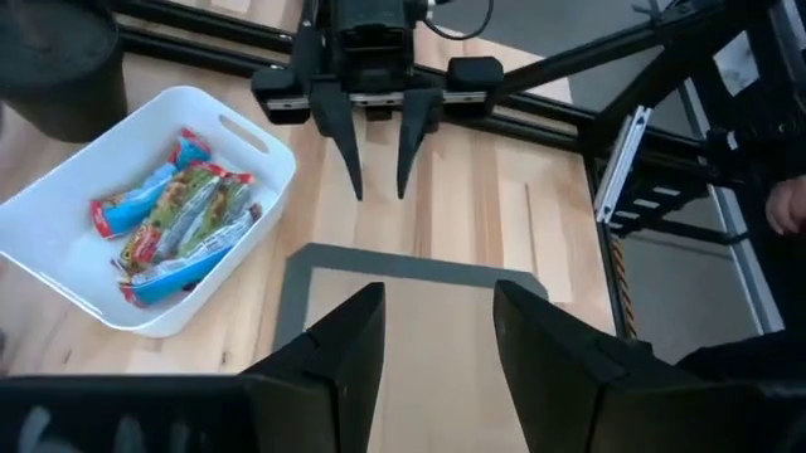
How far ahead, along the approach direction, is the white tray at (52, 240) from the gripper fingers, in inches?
8.4in ahead.
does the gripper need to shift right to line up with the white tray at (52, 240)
No.
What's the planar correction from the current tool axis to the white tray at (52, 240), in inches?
Move 12.0in to the left and 2.6in down.
